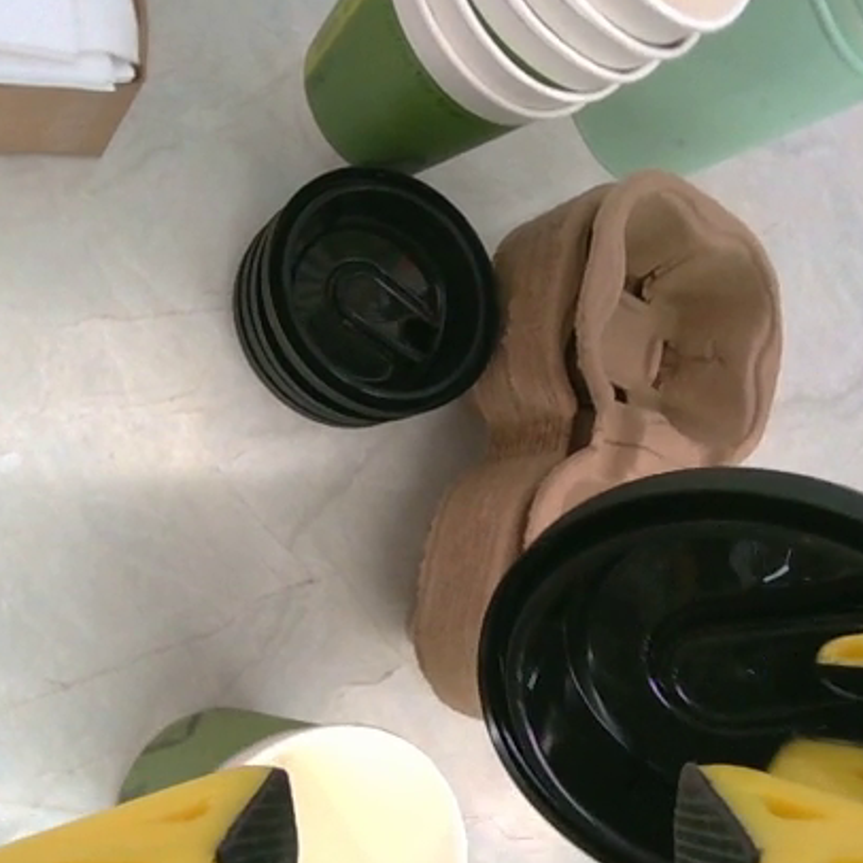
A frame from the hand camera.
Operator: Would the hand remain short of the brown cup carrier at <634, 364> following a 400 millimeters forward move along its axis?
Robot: no
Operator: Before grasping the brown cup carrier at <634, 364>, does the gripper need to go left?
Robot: no
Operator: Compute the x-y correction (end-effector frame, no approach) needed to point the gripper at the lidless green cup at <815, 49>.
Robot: Slide 138 millimeters right and 87 millimeters up.
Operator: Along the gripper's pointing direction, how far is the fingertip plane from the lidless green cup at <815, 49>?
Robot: Estimated 317 millimeters.
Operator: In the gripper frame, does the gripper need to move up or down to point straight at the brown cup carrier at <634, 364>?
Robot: The gripper should go down.
